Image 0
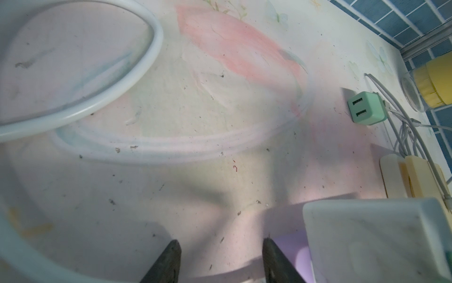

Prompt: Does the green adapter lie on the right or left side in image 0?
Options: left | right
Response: right

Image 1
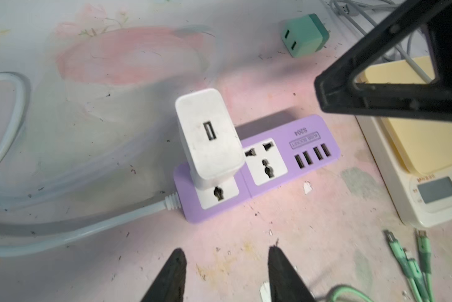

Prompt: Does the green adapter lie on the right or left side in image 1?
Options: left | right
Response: right

